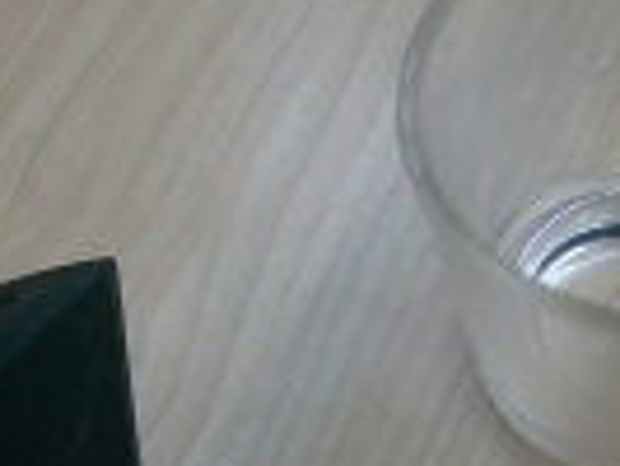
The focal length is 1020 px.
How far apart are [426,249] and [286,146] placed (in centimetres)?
4.5

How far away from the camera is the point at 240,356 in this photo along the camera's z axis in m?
0.223

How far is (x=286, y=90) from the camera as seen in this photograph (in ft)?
0.835

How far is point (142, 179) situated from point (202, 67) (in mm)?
34

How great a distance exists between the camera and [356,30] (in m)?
0.260

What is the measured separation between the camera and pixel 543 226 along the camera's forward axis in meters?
0.219

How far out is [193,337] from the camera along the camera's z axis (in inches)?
8.94

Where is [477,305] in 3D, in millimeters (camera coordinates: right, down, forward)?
(25, 11, 149)

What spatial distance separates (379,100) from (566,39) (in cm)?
7.6

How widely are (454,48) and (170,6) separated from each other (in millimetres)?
134

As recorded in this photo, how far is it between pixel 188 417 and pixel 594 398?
0.323ft

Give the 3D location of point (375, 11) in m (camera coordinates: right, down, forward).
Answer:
(0.017, -0.056, 0.262)

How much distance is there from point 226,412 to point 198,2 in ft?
0.373

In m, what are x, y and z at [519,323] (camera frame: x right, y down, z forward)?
(0.029, 0.012, 0.136)

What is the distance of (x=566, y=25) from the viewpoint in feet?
0.569

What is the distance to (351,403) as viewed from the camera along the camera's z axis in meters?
0.211

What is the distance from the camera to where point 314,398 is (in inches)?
8.42

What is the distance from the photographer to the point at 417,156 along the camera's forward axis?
139 millimetres
